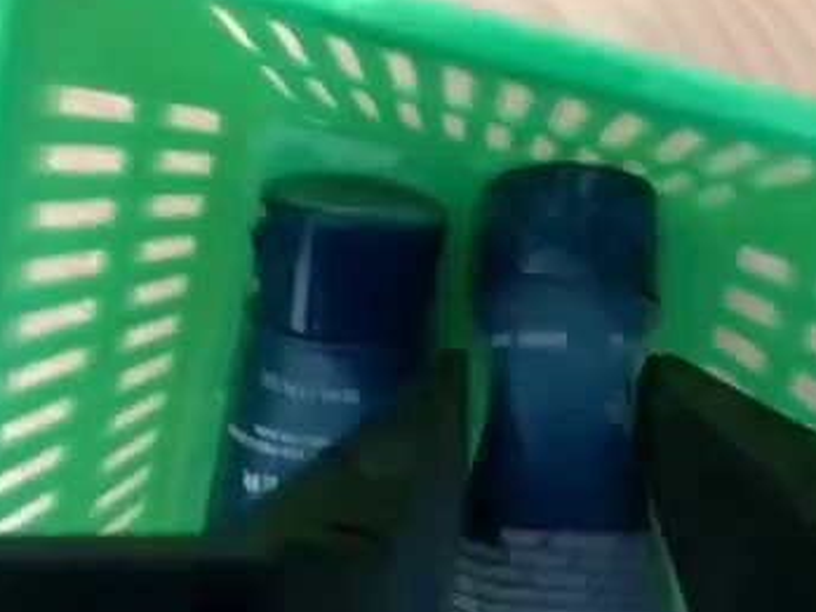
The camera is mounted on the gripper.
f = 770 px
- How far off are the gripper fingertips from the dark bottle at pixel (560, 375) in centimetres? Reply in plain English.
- About 1.9 centimeters from the dark bottle at pixel (560, 375).
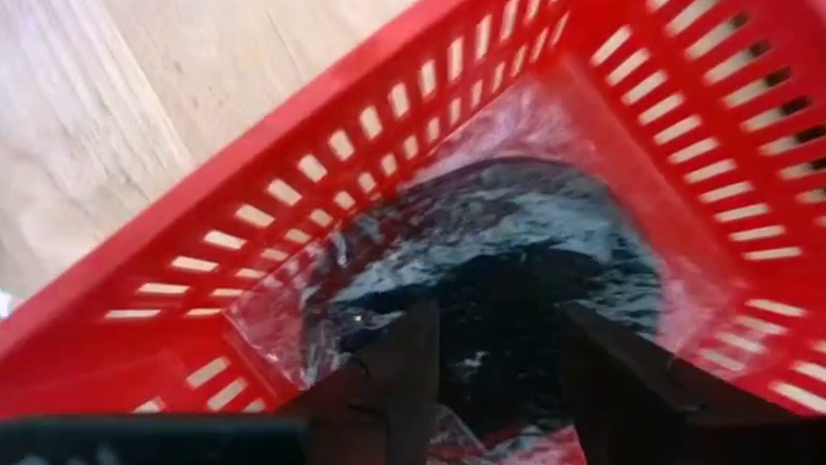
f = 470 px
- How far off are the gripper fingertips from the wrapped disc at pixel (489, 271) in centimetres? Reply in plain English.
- About 2.0 centimeters from the wrapped disc at pixel (489, 271).
